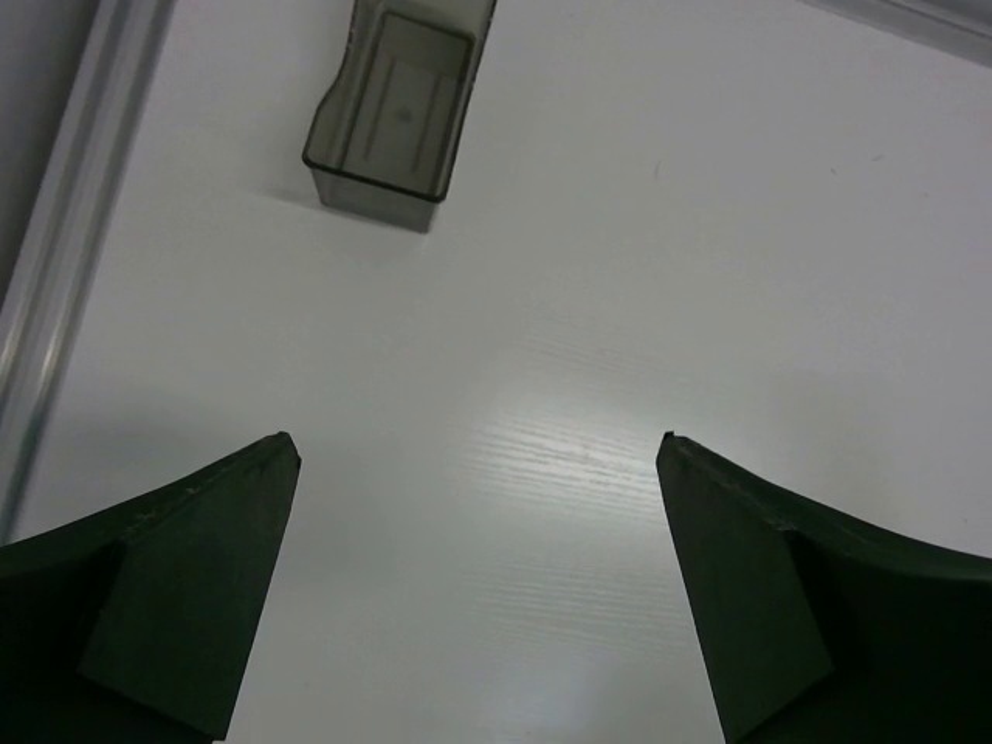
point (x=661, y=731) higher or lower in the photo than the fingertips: lower
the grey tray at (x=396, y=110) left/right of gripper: left
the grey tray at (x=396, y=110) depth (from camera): 39.9 centimetres
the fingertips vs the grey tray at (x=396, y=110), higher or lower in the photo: lower
